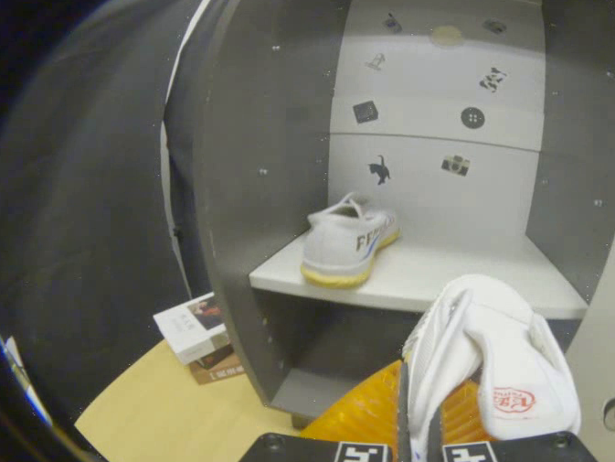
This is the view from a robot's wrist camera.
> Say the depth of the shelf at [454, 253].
About 32.6 cm from the camera.
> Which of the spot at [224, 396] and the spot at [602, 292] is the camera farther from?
The spot at [224, 396] is the farther one.
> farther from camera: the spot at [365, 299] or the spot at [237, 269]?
It would be the spot at [237, 269].
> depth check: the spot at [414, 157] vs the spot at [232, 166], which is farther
The more distant is the spot at [414, 157].
